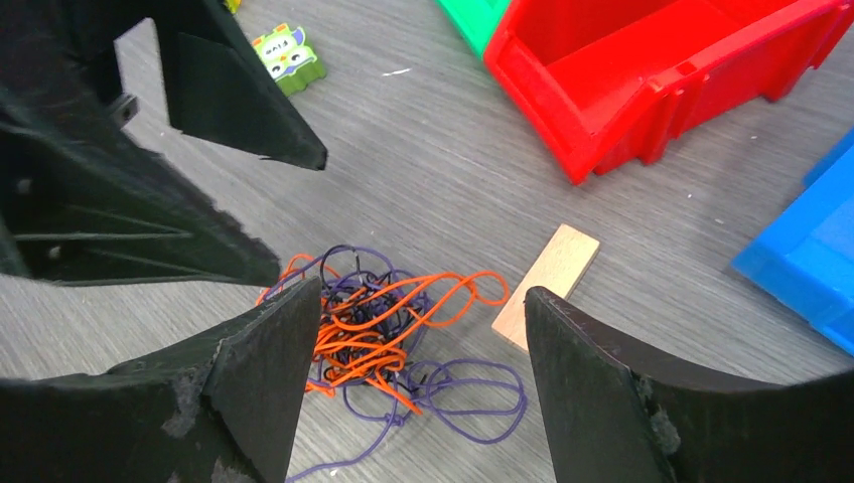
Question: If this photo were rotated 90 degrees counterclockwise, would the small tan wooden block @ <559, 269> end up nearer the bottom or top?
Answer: top

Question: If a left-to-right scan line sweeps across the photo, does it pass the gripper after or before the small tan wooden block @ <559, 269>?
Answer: before

